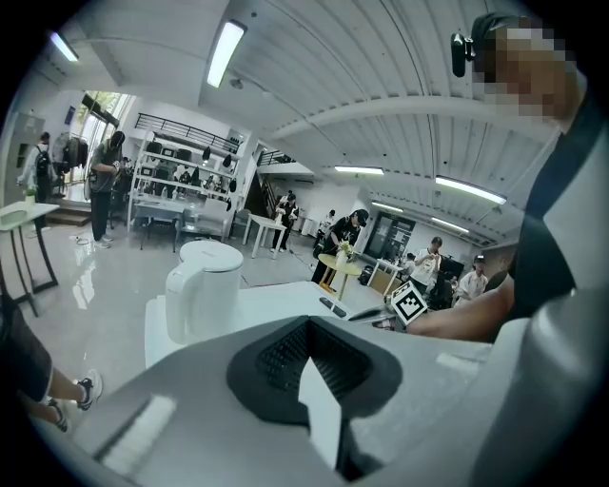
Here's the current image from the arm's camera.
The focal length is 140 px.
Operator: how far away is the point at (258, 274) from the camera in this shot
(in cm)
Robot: 224.7 centimetres
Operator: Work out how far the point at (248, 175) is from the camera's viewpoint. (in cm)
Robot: 484.7 centimetres
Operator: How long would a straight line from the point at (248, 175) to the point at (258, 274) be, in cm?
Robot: 424.9 centimetres
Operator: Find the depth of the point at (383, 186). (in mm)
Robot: 3953 millimetres
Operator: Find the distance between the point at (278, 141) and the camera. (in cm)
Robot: 325.0 centimetres
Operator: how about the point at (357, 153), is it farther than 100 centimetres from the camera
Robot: yes
